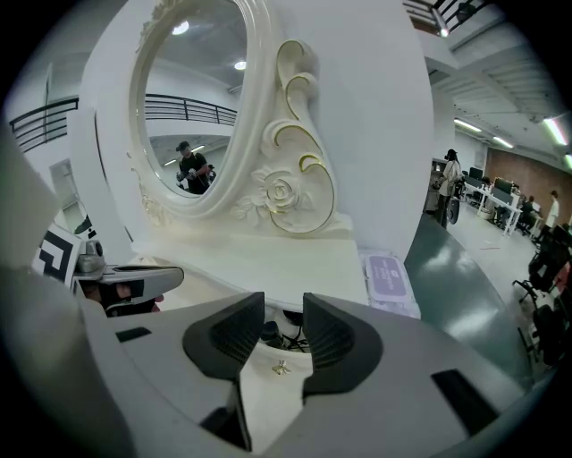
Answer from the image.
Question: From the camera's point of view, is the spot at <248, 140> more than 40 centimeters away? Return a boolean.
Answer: false

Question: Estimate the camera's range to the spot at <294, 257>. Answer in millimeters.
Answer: 218

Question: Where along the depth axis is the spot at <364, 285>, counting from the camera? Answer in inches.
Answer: 5.9

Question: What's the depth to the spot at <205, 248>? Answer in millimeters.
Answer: 274

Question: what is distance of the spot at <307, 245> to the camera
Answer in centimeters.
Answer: 23.9

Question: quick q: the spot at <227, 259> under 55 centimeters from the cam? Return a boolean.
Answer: true

